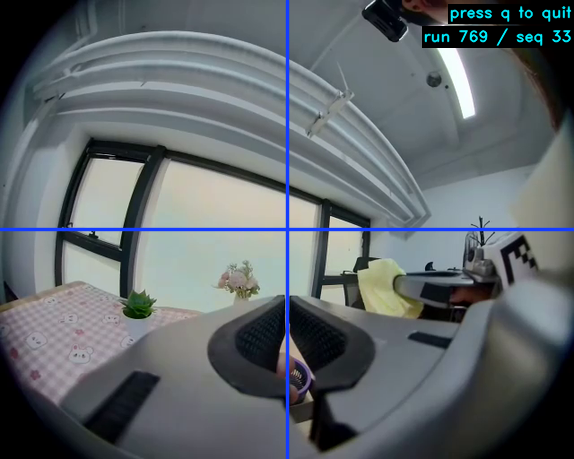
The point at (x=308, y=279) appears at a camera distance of 1.4 m.
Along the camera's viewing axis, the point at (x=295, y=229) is 1.4 m out.
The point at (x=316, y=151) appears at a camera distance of 1.1 m.
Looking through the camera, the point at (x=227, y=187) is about 1.1 m away.
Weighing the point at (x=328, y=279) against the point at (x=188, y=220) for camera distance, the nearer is the point at (x=188, y=220).
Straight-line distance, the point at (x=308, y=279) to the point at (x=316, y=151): 1.3 m.
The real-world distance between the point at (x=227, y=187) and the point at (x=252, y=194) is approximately 0.2 m.
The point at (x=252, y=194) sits 1.2 m from the camera.
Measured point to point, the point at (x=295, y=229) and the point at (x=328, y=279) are 0.7 m apart.
